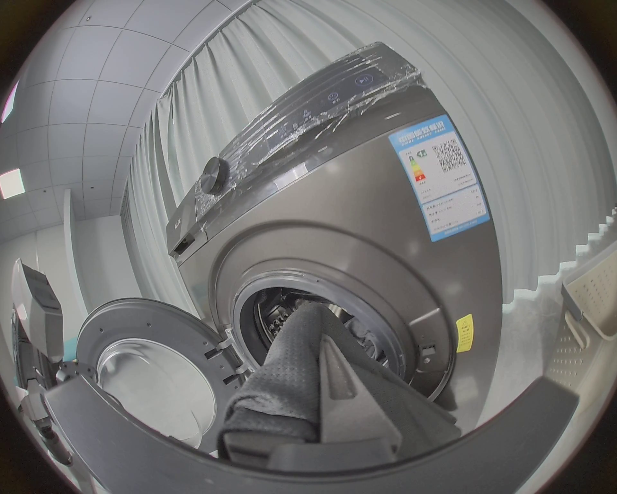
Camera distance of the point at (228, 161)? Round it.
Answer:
The camera is 22 cm from the point at (228, 161).
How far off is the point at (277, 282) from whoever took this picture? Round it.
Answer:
About 23 cm.
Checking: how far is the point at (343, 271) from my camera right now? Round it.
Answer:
Its depth is about 19 cm.
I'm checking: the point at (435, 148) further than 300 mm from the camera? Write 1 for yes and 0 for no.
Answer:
0
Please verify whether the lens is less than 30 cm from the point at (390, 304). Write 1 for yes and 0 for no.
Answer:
1
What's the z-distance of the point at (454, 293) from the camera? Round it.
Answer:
14 cm from the camera.
